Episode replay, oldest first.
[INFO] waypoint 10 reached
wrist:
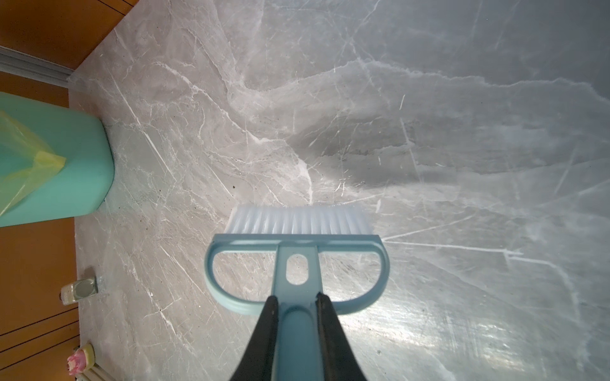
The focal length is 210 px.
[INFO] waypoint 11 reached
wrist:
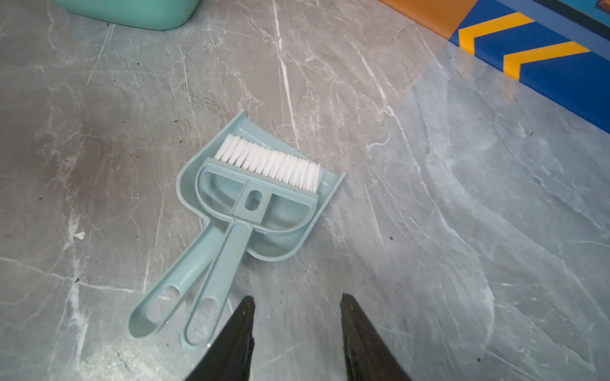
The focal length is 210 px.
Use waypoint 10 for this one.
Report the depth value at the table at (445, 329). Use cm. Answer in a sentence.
Its depth is about 16.3 cm.
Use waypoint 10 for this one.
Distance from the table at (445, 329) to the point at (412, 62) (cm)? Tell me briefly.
Approximately 19.8 cm.
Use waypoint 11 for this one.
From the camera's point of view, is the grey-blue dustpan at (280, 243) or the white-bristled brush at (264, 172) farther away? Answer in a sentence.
The white-bristled brush is further.
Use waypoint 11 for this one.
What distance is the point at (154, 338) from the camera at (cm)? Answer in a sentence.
I'd say 15.9 cm.
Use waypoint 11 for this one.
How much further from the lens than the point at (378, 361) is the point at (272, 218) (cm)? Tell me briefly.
About 14.4 cm.
